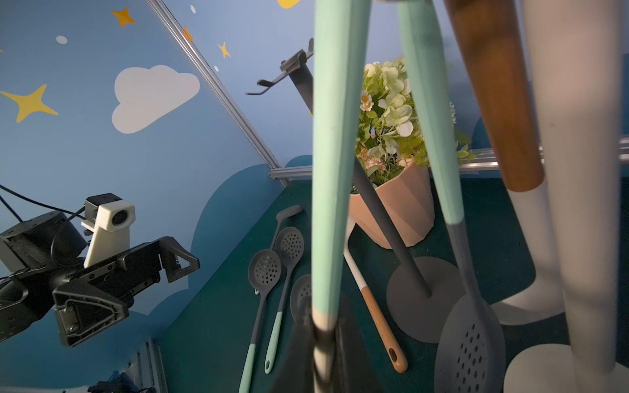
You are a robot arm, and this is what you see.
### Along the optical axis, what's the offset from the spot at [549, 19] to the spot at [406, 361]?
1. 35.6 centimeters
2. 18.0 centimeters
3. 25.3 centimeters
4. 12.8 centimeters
3.

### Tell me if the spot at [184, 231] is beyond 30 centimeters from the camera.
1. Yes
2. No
1.

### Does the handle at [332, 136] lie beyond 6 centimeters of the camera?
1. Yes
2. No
2.

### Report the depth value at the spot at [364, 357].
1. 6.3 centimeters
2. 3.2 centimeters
1.

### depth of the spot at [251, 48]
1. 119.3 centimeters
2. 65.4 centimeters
2.

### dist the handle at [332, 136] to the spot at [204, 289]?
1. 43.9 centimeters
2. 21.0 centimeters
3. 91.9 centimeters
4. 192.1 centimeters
3.

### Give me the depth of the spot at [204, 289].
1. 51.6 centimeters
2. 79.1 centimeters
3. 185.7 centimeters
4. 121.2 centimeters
2.

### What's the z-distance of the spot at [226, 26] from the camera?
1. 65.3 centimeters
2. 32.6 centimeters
1.

